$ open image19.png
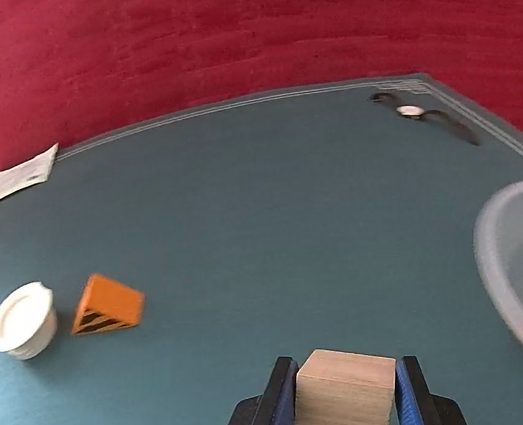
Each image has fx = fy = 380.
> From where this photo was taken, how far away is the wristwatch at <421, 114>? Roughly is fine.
Seen from the camera, the wristwatch at <421, 114> lies at a depth of 17 inches.
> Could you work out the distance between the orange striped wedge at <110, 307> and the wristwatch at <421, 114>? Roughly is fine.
The real-world distance between the orange striped wedge at <110, 307> and the wristwatch at <421, 114> is approximately 16 inches.
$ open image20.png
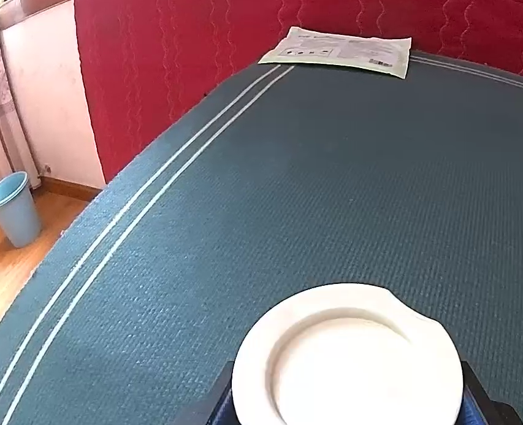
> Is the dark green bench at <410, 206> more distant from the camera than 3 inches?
yes
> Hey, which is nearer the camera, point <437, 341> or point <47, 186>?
Depth-wise, of point <437, 341> and point <47, 186>, the nearer is point <437, 341>.
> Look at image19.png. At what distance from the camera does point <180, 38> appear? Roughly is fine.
From the lens, point <180, 38> is about 21 inches away.
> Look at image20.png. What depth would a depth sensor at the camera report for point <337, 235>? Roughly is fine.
Along the camera's viewing axis, point <337, 235> is 7 inches out.
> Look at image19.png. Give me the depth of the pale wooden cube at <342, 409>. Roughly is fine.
The pale wooden cube at <342, 409> sits 4 inches from the camera.
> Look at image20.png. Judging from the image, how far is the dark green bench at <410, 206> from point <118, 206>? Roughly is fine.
A string stretched from the dark green bench at <410, 206> to point <118, 206> would measure 7 inches.
